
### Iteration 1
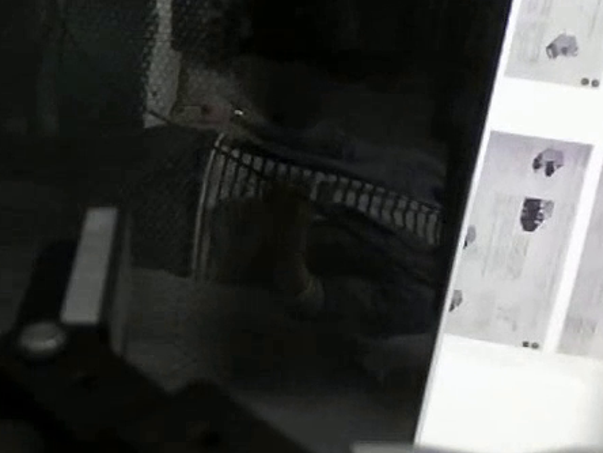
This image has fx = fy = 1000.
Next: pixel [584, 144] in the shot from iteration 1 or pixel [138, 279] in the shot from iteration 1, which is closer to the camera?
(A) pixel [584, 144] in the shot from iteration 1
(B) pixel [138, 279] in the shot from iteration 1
(B) pixel [138, 279] in the shot from iteration 1

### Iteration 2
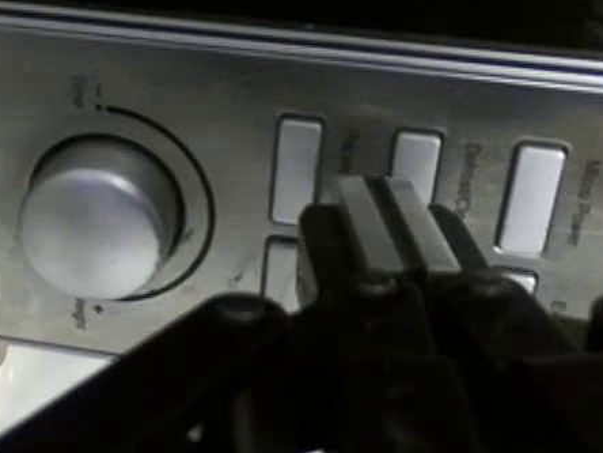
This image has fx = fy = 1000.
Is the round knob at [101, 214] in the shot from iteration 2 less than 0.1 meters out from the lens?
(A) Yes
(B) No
(B) No
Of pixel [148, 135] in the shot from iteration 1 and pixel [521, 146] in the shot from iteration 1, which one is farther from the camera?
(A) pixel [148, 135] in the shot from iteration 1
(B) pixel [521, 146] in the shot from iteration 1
(B) pixel [521, 146] in the shot from iteration 1

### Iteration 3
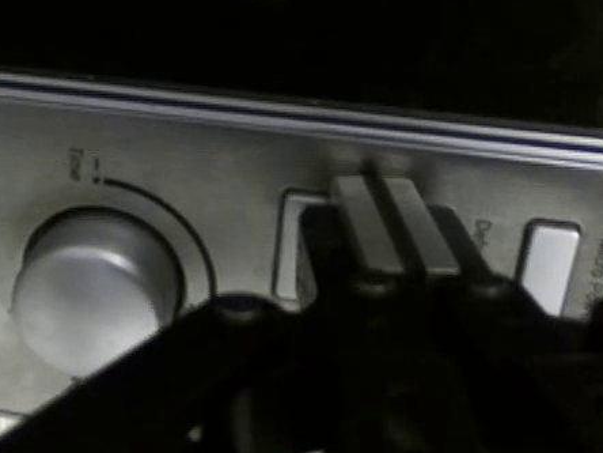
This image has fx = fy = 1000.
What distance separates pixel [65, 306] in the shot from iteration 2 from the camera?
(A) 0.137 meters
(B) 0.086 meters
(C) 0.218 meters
(C) 0.218 meters

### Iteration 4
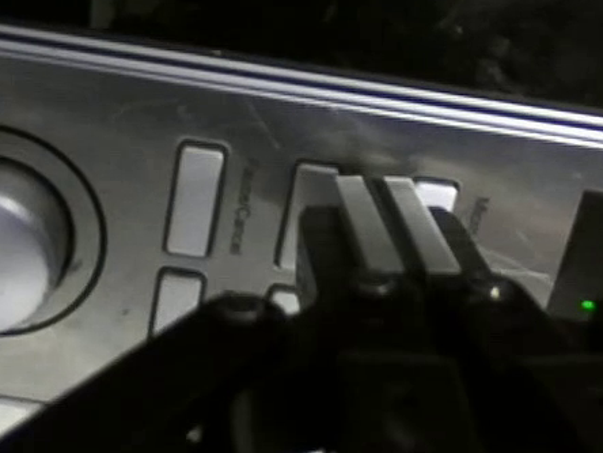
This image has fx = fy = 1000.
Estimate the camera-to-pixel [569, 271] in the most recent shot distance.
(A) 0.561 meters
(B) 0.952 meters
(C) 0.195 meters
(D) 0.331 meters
(C) 0.195 meters
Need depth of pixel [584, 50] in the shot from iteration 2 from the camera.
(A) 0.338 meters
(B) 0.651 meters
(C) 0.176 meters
(C) 0.176 meters

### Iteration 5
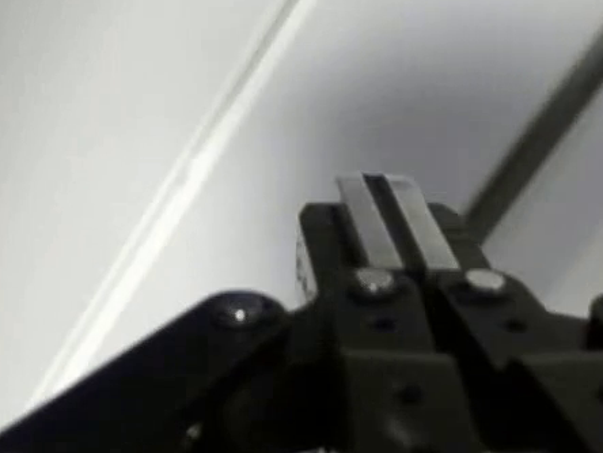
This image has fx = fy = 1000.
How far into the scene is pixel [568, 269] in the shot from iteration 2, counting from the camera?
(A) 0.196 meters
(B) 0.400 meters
(A) 0.196 meters
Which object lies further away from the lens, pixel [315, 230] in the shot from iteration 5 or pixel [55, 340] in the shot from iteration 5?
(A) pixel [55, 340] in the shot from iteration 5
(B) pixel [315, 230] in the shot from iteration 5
(A) pixel [55, 340] in the shot from iteration 5
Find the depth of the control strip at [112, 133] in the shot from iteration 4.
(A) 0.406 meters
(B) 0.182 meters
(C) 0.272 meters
(B) 0.182 meters
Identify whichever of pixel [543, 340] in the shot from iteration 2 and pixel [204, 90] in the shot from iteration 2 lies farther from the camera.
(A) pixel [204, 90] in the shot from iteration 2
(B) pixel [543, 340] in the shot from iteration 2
(A) pixel [204, 90] in the shot from iteration 2
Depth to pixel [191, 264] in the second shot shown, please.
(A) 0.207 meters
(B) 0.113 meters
(A) 0.207 meters
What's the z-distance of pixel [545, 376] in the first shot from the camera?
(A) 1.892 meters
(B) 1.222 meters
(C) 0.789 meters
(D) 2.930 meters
(C) 0.789 meters
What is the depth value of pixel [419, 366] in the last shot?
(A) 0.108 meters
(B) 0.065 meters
(A) 0.108 meters
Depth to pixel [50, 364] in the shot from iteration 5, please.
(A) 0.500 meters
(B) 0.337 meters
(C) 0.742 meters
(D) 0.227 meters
(C) 0.742 meters
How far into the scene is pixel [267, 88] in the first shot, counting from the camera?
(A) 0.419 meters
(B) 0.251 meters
(B) 0.251 meters
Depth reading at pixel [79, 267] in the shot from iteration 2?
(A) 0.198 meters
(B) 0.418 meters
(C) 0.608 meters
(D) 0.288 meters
(A) 0.198 meters
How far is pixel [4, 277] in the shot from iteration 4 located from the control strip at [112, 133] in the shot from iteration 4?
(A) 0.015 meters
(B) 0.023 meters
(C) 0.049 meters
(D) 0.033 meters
(D) 0.033 meters
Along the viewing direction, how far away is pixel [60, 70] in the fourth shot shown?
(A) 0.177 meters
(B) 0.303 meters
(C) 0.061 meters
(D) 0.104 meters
(A) 0.177 meters
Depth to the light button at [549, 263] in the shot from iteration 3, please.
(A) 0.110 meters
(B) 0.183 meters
(B) 0.183 meters
